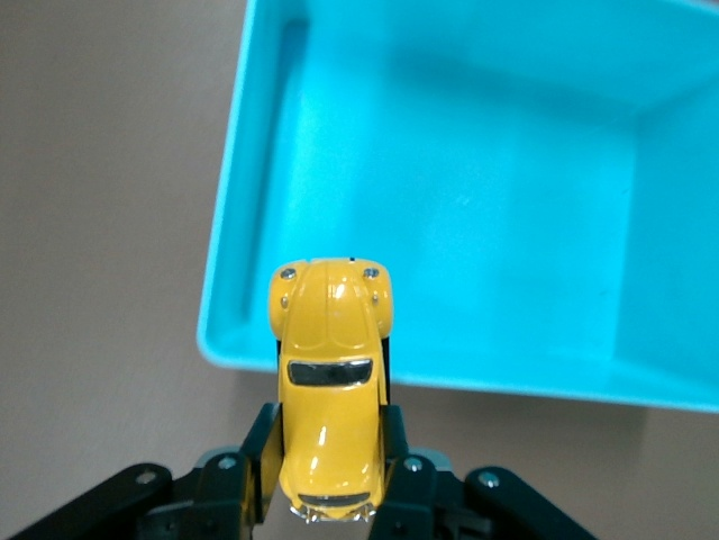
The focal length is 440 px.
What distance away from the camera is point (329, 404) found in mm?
149

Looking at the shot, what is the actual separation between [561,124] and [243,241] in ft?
0.89

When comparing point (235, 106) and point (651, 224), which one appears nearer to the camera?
point (235, 106)

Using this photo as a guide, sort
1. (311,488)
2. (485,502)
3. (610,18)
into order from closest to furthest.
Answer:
(485,502)
(311,488)
(610,18)

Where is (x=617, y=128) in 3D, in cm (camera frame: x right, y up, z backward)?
(21.6, 12.1, -36.4)

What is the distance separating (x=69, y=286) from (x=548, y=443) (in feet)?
1.20

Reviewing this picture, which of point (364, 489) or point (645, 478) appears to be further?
point (645, 478)

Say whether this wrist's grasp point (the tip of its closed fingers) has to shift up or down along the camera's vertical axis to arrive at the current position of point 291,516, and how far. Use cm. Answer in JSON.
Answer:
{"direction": "down", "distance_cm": 11.1}

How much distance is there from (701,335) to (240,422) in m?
0.32

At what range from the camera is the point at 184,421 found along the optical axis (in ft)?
0.95

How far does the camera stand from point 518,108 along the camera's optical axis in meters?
0.35

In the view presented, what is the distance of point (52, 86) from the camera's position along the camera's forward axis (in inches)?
11.10

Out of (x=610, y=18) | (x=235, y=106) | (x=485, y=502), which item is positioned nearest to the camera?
(x=485, y=502)

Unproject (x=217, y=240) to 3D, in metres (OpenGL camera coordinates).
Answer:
(-0.064, 0.014, -0.193)

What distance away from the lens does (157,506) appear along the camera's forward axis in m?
0.10

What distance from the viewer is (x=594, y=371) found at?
0.33 meters

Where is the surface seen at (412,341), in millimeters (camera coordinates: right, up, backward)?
(38, -52, -323)

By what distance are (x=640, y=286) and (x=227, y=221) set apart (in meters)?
0.32

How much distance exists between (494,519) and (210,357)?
14.2 centimetres

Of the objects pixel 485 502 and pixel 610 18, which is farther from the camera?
pixel 610 18

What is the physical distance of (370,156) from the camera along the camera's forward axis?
1.058 feet

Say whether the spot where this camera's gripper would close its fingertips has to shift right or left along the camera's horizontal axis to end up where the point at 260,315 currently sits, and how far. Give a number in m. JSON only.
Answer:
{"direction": "left", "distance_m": 0.059}

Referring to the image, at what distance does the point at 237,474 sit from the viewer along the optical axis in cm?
11.3

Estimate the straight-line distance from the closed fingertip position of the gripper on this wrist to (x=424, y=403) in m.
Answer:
0.17

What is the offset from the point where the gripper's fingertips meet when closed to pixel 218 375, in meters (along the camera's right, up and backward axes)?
(-0.087, -0.011, -0.132)

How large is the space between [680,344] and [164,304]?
361 millimetres

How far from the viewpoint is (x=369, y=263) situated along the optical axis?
0.17 meters
